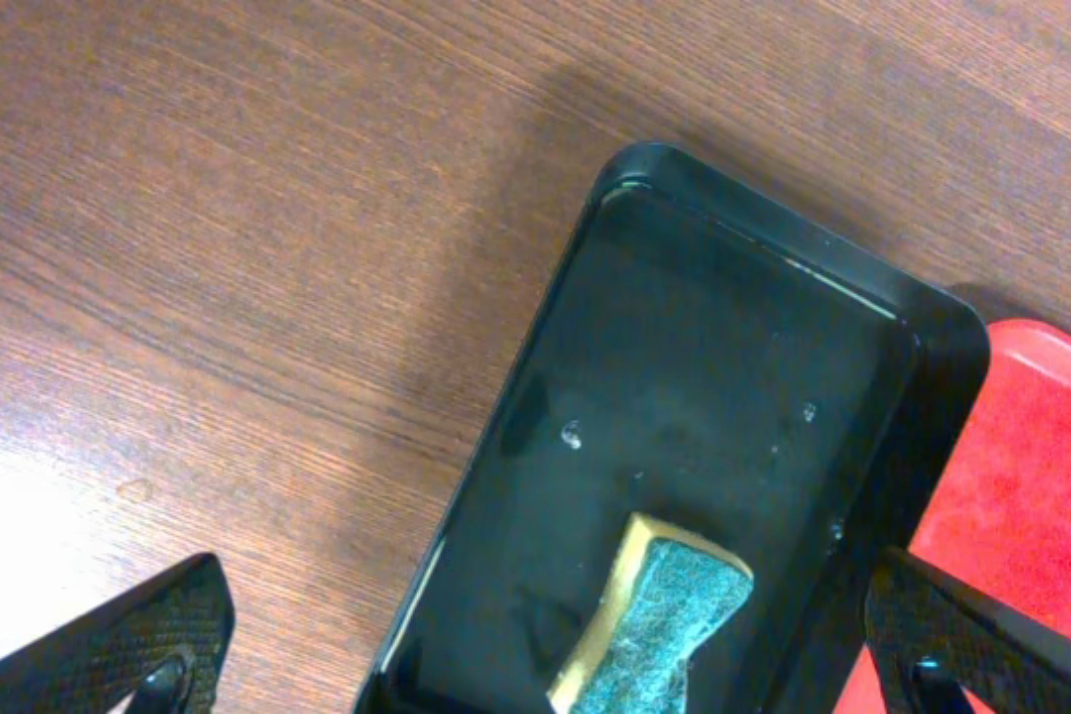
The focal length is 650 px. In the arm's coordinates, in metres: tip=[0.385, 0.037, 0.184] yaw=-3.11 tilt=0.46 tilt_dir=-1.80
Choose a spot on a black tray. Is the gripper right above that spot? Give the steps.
Black tray: pixel (768, 397)
Going straight down, the gripper lands at: (492, 431)
Offset right in the picture ≈ 0.129 m
Offset up in the picture ≈ 0.014 m
Picture right, in the arm's axes = (cos(yaw), sin(yaw)) = (cos(-3.11), sin(-3.11)) = (-1.000, -0.032)
Picture up, in the arm's axes = (-sin(yaw), cos(yaw)) = (0.032, -1.000)
Move = offset right × picture right + offset up × picture up = 0.129 × (-1.000, -0.032) + 0.014 × (0.032, -1.000) = (-0.129, -0.018) m
New position = tip + move = (0.385, 0.037) + (-0.129, -0.018) = (0.256, 0.019) m
Length of the move = √((-0.129)² + (-0.018)²) = 0.130 m
Lined up (within 0.02 m)? 0.130 ≥ 0.02, so no
